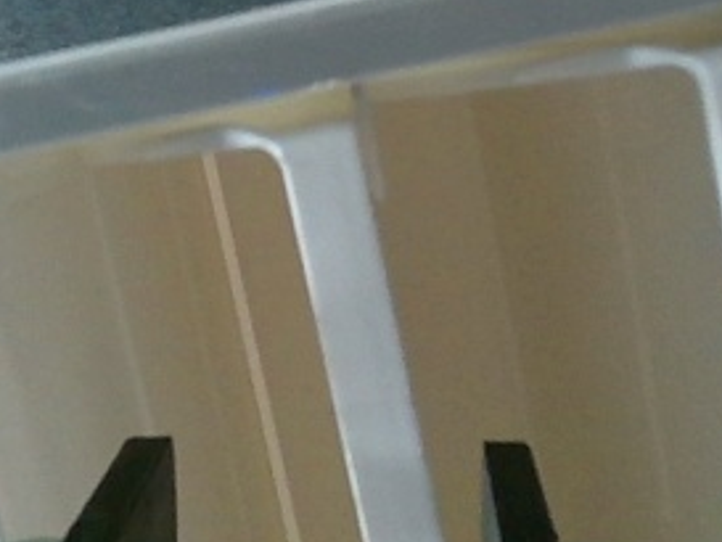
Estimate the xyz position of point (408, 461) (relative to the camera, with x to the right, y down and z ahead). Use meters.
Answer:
(0.007, 0.028, 0.159)

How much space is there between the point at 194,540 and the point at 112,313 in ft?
0.29

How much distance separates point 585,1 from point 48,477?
0.12 metres

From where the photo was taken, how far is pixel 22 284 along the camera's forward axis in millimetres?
191

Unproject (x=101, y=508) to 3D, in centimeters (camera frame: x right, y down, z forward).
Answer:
(-3.4, 3.1, 14.1)

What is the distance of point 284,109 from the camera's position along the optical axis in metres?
0.15

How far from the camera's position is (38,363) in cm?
19.4

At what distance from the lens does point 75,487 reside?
203mm

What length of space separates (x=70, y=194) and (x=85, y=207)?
13 mm

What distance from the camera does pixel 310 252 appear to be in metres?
0.15

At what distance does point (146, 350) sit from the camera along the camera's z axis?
0.29 meters

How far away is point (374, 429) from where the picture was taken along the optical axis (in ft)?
0.52

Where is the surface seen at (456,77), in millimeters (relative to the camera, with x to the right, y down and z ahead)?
(15, -31, 161)

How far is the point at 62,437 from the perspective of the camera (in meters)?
0.20

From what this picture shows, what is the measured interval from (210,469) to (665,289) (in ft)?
0.63

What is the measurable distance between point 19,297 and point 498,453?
9.0cm

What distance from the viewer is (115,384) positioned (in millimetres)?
250
